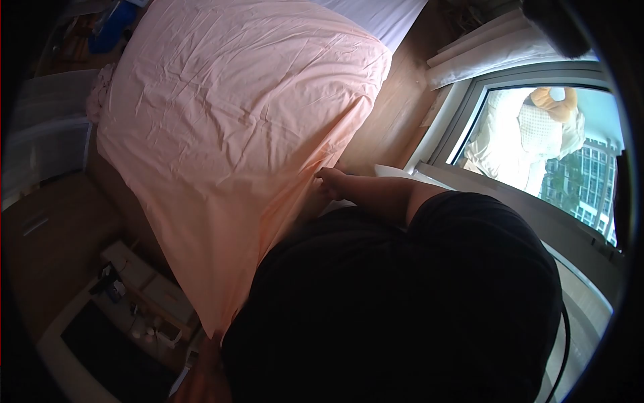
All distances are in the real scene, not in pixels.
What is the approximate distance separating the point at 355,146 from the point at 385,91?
0.392 metres

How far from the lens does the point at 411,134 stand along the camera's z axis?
1.083 m

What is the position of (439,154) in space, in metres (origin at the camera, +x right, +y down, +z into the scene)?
(0.647, -0.247, 0.923)

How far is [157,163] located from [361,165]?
1.076 meters

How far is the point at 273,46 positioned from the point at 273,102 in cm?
22.4

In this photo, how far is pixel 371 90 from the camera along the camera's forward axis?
2.165 feet

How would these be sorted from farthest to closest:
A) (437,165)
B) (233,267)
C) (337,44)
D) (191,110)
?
(437,165)
(191,110)
(337,44)
(233,267)

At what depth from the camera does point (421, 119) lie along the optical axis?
104.9cm

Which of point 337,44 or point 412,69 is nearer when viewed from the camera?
point 337,44

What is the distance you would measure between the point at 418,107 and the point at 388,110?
0.195 meters

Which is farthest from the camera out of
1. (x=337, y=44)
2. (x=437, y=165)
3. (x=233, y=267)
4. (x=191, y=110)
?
(x=437, y=165)

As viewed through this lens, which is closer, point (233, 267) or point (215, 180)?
point (233, 267)

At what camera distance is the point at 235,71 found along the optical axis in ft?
2.010

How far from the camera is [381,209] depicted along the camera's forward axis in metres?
0.352

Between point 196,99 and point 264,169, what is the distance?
41.6 centimetres

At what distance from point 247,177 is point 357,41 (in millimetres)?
637

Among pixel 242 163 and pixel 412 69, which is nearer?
pixel 242 163

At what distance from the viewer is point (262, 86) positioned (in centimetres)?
62.7

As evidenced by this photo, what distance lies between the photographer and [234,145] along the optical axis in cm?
69.3

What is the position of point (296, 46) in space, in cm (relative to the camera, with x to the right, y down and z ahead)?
(-6.9, -55.1, 57.9)

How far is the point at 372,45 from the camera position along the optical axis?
57.9 cm

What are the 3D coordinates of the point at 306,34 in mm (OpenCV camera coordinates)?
(-33, -604, 561)

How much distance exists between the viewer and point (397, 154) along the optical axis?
1124 mm
